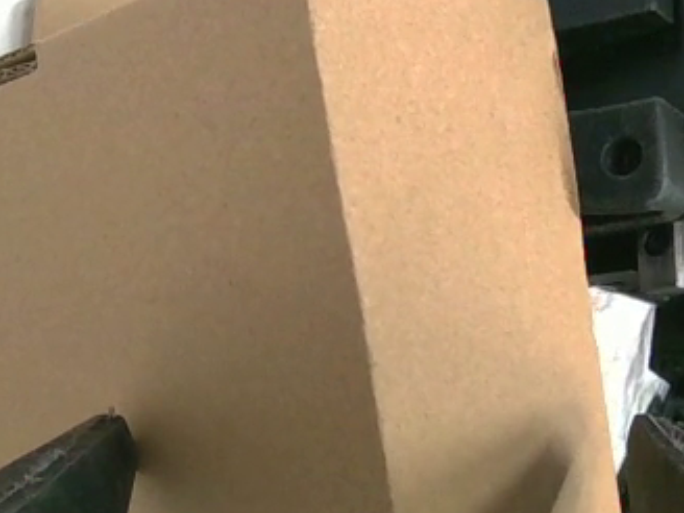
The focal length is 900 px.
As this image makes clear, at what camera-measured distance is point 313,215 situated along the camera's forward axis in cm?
12.2

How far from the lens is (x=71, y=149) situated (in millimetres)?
155

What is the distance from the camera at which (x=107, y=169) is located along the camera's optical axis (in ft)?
0.490

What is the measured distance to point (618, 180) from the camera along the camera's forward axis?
0.170 metres

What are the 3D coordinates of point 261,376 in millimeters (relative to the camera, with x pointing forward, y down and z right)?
(132, 18, -11)

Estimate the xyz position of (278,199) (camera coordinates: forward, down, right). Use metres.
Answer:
(0.126, -0.008, -0.008)

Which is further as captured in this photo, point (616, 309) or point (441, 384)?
point (616, 309)

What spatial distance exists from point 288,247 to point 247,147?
0.050ft

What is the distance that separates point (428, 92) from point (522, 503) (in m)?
0.066

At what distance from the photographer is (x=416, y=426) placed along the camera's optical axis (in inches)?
4.92

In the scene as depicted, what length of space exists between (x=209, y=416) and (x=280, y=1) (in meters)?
0.062

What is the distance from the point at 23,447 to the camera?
176 millimetres

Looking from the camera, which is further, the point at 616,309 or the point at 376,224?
the point at 616,309

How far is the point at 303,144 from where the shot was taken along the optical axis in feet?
0.400

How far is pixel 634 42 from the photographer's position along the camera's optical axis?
0.186 meters

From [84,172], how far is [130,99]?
1.7 cm

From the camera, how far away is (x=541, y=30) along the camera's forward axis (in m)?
0.158

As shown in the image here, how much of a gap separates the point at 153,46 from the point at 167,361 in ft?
0.157

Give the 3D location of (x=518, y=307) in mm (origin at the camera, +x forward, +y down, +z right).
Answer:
(145, 8, 29)

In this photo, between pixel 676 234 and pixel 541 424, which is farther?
pixel 676 234

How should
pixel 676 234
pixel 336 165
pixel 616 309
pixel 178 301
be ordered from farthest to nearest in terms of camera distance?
pixel 616 309, pixel 676 234, pixel 178 301, pixel 336 165

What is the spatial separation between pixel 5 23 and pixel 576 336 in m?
0.208

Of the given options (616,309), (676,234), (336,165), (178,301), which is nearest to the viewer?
(336,165)
